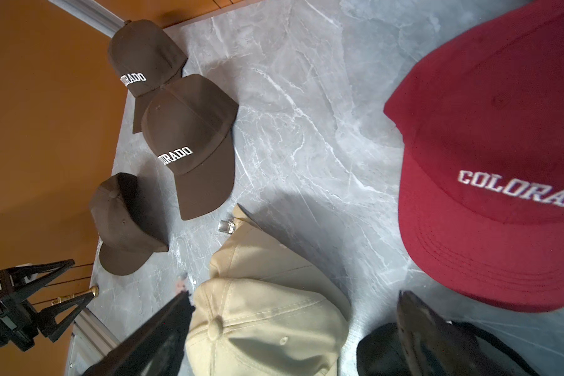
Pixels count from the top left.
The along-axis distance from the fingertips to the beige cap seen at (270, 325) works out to 2.1 inches.
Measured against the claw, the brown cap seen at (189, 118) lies left.
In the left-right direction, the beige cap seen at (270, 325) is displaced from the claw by 0.9 inches to the left.
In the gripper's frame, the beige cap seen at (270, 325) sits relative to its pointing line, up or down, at 4.0 inches down.
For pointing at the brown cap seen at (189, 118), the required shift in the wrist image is up.
